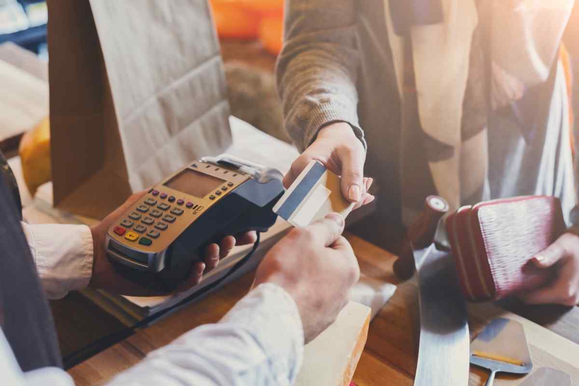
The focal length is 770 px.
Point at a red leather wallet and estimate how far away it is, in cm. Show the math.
Location: (503, 244)
Endpoints: (458, 280), (558, 200)
Apparent size = √((558 - 458)² + (280 - 200)²) = 128 px
True size ≈ 14.0 cm
Depth = focal length × true size / apparent size = 770 × 14.0 / 128 = 84.2 cm
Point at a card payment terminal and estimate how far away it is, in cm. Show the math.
Location: (193, 215)
Endpoints: (109, 257), (280, 172)
Apparent size = √((280 - 109)² + (257 - 172)²) = 191 px
True size ≈ 20.0 cm
Depth = focal length × true size / apparent size = 770 × 20.0 / 191 = 80.6 cm
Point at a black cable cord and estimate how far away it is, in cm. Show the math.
Location: (149, 319)
Endpoints: (64, 367), (258, 244)
Apparent size = √((258 - 64)² + (367 - 244)²) = 230 px
True size ≈ 25.3 cm
Depth = focal length × true size / apparent size = 770 × 25.3 / 230 = 84.7 cm
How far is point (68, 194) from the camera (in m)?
1.030
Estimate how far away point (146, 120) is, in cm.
98.6
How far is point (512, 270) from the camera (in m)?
0.844
